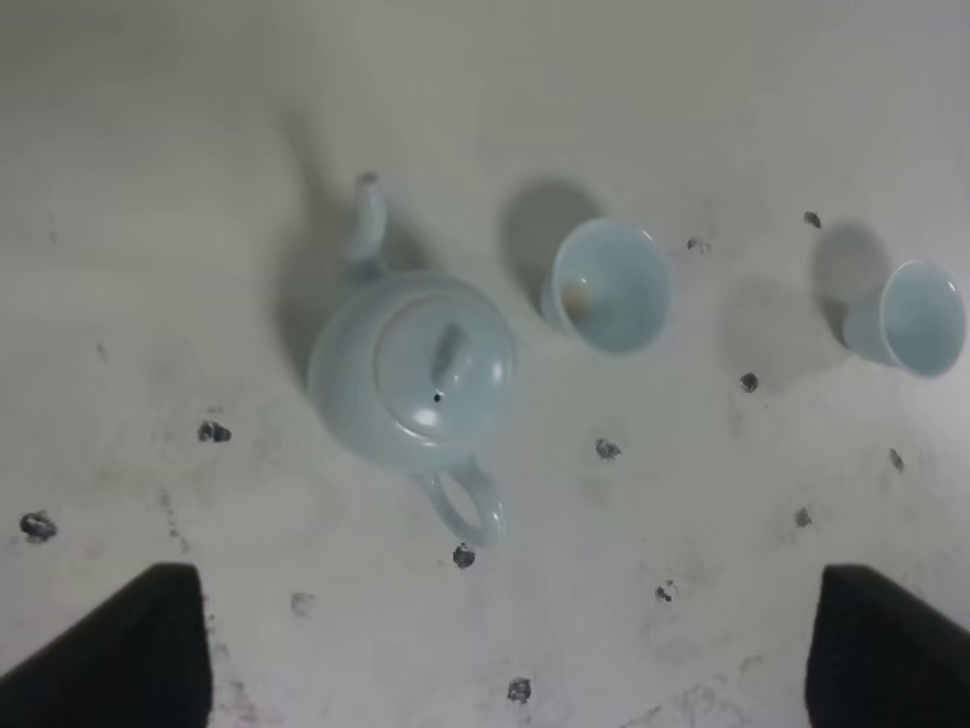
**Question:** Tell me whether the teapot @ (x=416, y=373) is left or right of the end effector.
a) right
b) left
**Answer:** b) left

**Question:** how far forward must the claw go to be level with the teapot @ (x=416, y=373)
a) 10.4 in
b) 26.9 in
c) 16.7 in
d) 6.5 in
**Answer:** d) 6.5 in

